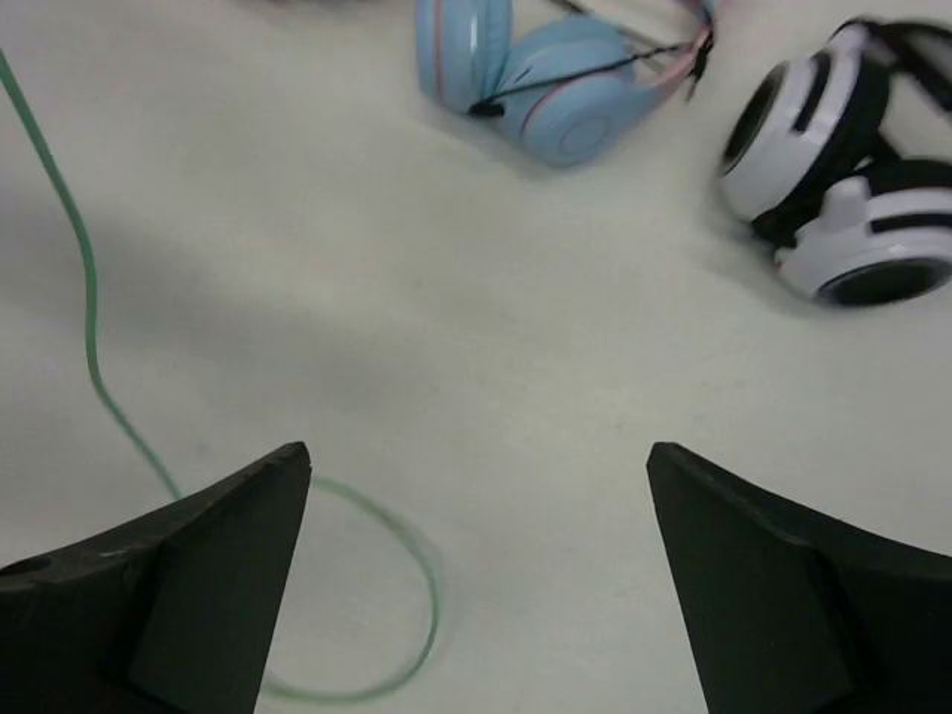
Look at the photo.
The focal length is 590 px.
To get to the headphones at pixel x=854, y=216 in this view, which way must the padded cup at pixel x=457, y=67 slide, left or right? right
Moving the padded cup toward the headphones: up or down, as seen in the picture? down
